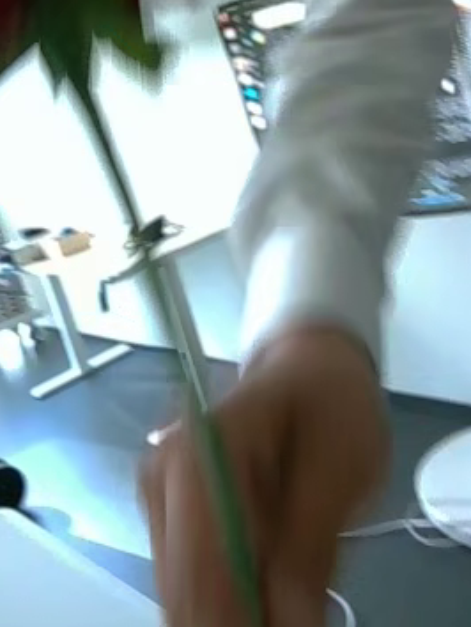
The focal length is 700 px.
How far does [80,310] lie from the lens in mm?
4269

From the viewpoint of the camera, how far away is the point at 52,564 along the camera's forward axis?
0.837 metres

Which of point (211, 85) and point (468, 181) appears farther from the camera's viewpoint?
point (211, 85)

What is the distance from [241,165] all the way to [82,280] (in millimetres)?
1736

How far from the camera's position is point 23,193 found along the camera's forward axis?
3.972m

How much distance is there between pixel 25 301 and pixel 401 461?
3.247 meters

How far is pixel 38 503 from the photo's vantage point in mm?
2624

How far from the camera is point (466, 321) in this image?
2.276 meters

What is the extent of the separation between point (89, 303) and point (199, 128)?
1.713 metres

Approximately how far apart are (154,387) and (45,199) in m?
1.284

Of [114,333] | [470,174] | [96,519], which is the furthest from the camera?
[114,333]

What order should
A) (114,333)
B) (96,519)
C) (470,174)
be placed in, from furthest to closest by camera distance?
(114,333), (96,519), (470,174)

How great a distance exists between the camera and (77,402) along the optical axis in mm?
3473

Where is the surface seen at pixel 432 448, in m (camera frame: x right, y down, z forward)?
(0.613, 0.419, 2.260)

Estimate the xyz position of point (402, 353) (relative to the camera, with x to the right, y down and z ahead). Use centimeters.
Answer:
(58.7, 13.6, 252.2)

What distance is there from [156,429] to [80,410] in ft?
1.918

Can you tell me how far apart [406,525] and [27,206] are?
2.906 metres

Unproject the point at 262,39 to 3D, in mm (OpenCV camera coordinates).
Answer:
(75, -748, 1854)

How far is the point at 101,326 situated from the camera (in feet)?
13.651

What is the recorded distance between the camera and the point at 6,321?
465.1 cm

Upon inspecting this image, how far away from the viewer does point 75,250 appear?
3.080m

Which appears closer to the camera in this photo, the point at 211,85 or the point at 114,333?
the point at 211,85
